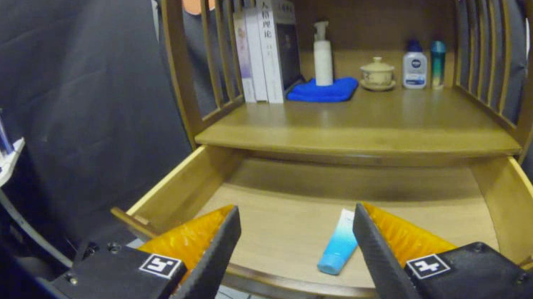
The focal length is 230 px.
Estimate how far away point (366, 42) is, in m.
0.554
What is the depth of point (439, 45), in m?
0.473
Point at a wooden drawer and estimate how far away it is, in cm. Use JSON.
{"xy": [468, 199], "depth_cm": 30.8}
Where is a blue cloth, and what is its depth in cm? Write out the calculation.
Position in the image: (306, 92)
Edge pixels: (289, 92), (355, 88)
Apparent span = sqrt((355 - 289)^2 + (92 - 88)^2) = 66 px
Real span: about 15.4 cm
Distance from the camera = focal length * real span / apparent span = 230 * 15.4 / 66 = 53.7 cm
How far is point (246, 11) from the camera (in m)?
0.447
